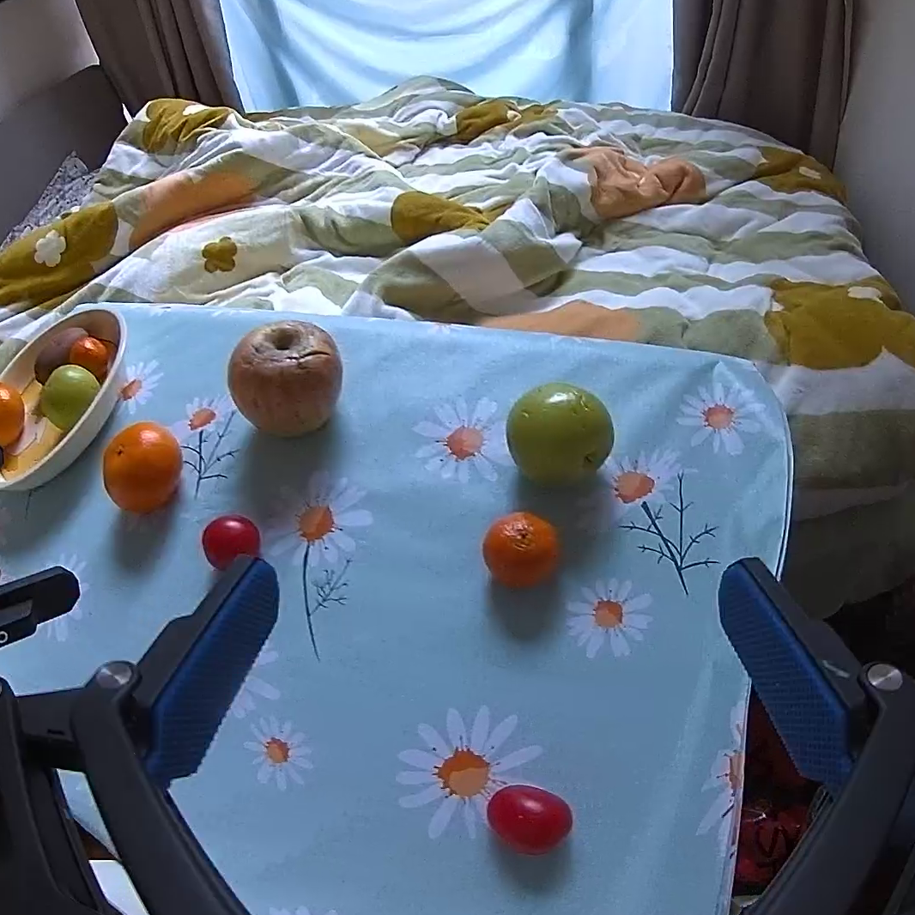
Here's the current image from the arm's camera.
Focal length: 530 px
> Suppose the image is mirrored top-to-bottom; is the small mandarin at (519, 548) then positioned lower in it than the red cherry tomato at (528, 819)?
yes
> If the photo were flipped upside down, which of the red cherry tomato at (528, 819) or the small mandarin at (519, 548) would end up nearer the top edge?
the red cherry tomato
